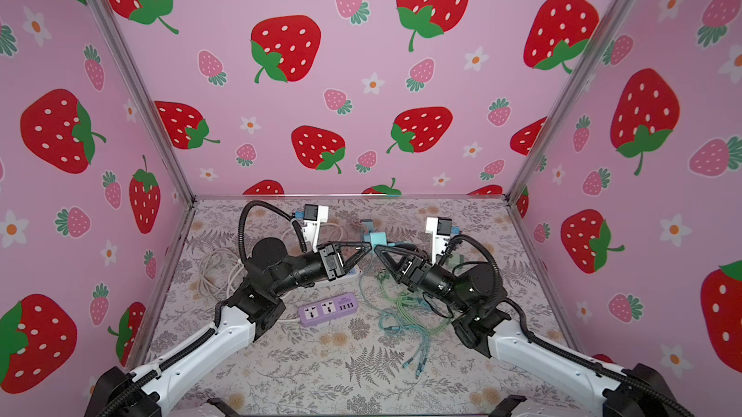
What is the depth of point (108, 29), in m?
0.805
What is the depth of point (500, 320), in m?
0.600
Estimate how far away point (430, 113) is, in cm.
103.5
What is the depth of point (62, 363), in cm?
69.4
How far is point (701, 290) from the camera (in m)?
0.624
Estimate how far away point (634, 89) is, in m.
0.768
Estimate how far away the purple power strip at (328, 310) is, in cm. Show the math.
Edges: (298, 318), (357, 302)
Real size ≈ 16.6 cm
Apparent size = √((357 − 298)² + (318 − 302)²) = 61 px
Focal length ≈ 340 px
Depth = focal length × real size ÷ apparent size = 340 × 16.6 ÷ 61 = 92.5 cm
